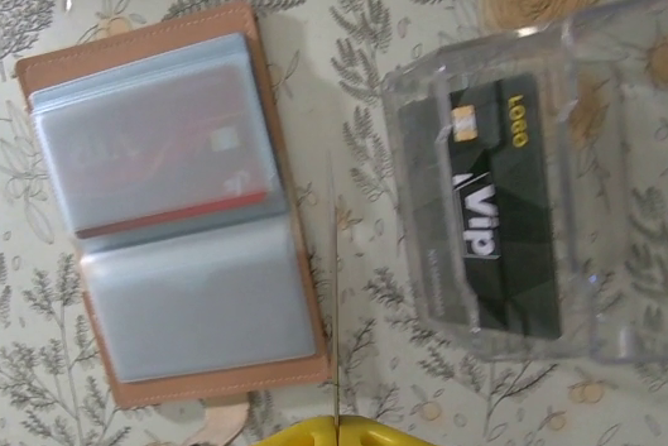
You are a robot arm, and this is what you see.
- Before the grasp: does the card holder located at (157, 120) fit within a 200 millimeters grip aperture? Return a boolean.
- true
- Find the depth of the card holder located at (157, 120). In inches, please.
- Depth: 7.8 inches.
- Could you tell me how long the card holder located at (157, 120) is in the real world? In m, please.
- About 0.157 meters.
